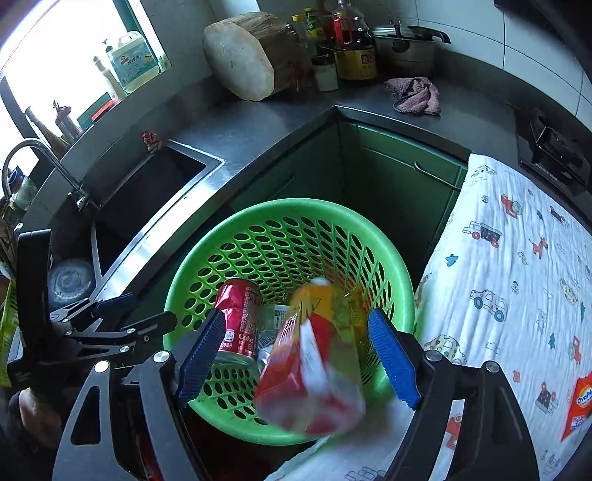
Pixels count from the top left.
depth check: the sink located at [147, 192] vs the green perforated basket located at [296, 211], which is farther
Farther: the sink
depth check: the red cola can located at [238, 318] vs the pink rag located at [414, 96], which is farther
Farther: the pink rag
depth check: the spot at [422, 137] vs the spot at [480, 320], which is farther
Farther: the spot at [422, 137]
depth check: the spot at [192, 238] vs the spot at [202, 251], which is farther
Farther: the spot at [192, 238]
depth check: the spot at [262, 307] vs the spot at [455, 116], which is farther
Farther: the spot at [455, 116]
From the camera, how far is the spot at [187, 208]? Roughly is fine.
Depth: 37 centimetres.
